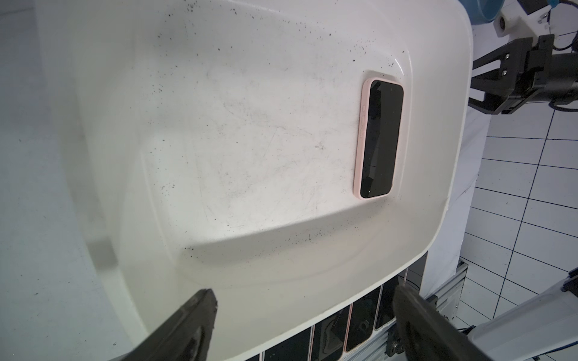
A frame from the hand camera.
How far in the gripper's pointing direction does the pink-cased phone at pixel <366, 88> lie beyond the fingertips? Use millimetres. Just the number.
209

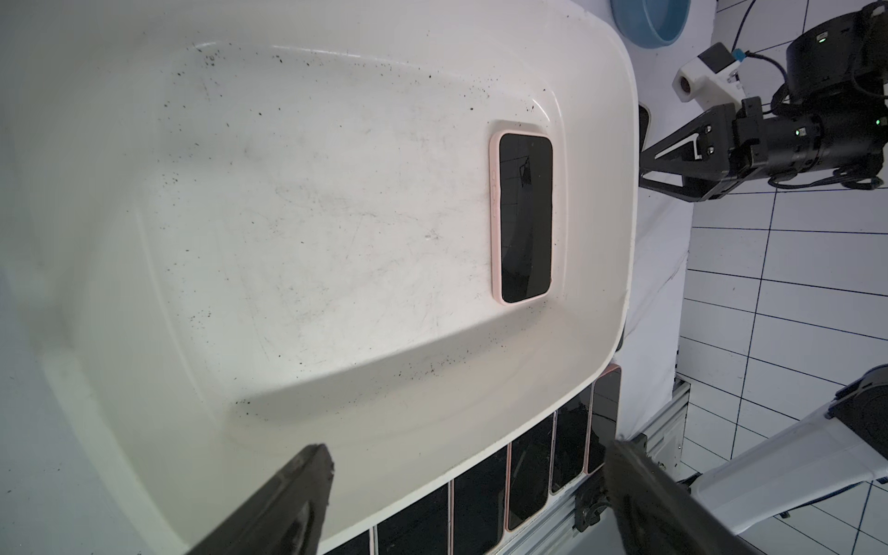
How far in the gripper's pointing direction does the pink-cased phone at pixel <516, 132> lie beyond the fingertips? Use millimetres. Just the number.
240

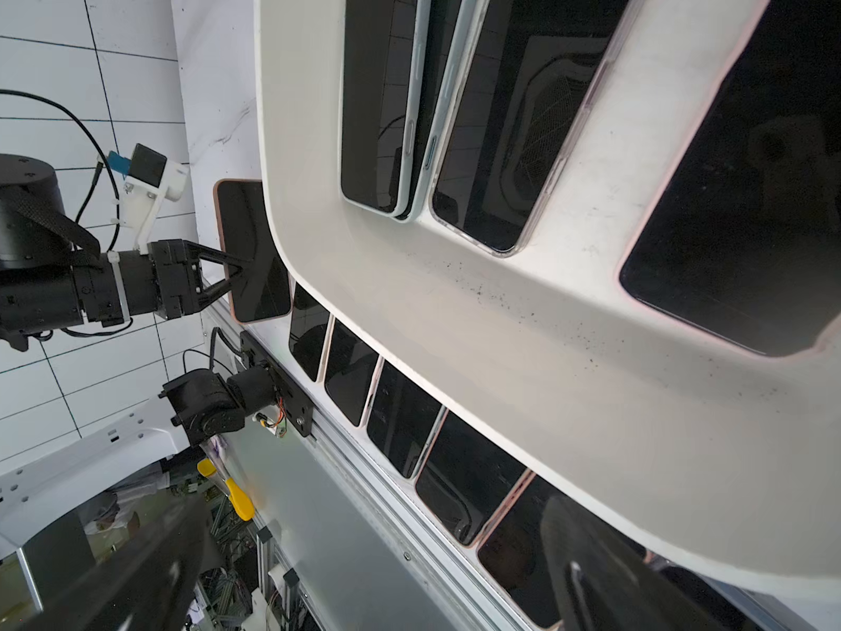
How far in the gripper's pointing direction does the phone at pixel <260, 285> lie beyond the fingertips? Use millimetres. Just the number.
311

